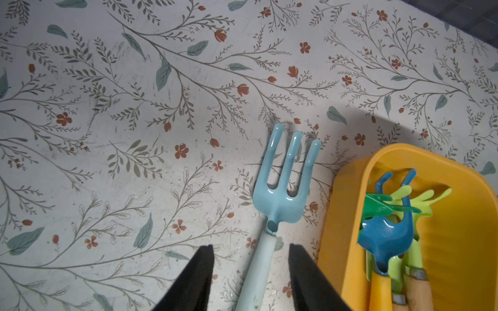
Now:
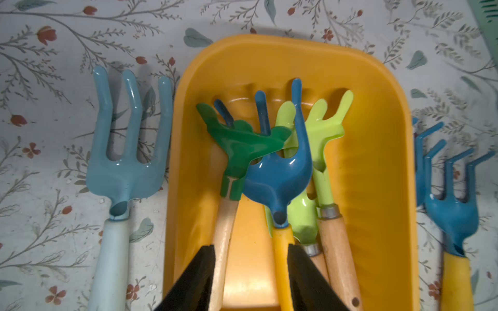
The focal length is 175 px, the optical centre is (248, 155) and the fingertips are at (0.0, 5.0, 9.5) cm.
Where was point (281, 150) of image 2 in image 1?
[388, 215]
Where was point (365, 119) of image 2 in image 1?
[456, 211]
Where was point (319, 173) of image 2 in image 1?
[415, 241]
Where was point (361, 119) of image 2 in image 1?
[452, 209]
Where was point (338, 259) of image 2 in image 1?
out of view
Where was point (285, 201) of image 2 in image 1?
[389, 256]
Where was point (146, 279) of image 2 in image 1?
[271, 284]
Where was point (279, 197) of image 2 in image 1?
[382, 251]
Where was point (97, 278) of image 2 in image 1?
[254, 273]
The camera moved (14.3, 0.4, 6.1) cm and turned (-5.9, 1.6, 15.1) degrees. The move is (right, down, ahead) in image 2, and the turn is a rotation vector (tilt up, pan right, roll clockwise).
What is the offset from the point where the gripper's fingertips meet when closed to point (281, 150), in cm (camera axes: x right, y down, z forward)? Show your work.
In image 1: (388, 215)
Lens distortion: small
With the camera's turn undone = (388, 215) rotated by (5.9, -1.6, -15.1) degrees = (386, 159)
Parallax in x = 386 - 281 = 105 px
Pixels from centre = 386 - 248 = 138 px
Depth = (focal length * move right - pixels from centre * move ahead) / parallax = (175 * 14.3 - 138 * 6.1) / 105 = (2502.5 - 841.8) / 105 = 1660.7 / 105 = 15.8 cm
Right of the camera = (x - centre x) * depth / focal length = (281 - 248) * 15.8 / 175 = 3.0 cm
Down from the camera = (y - centre y) * depth / focal length = (150 - 155) * 15.8 / 175 = -0.5 cm
From the fingertips = (right, down, depth) - fingertips = (3.0, -0.5, 15.8) - (0.0, 5.0, 9.5) = (3.0, -5.5, 6.3) cm
Between the fingers? no
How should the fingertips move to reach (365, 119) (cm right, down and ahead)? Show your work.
In image 1: (456, 211)
Lens distortion: small
With the camera's turn undone = (456, 211) rotated by (5.9, -1.6, -15.1) degrees = (447, 138)
Parallax in x = 447 - 365 = 82 px
Pixels from centre = 447 - 248 = 199 px
Depth = (focal length * move right - pixels from centre * move ahead) / parallax = (175 * 14.3 - 199 * 6.1) / 82 = (2502.5 - 1213.9) / 82 = 1288.6 / 82 = 15.7 cm
Right of the camera ≈ 10.5 cm
Down from the camera ≈ -3.0 cm
From the fingertips = (right, down, depth) - fingertips = (10.5, -3.0, 15.7) - (0.0, 5.0, 9.5) = (10.5, -8.0, 6.2) cm
Between the fingers? no
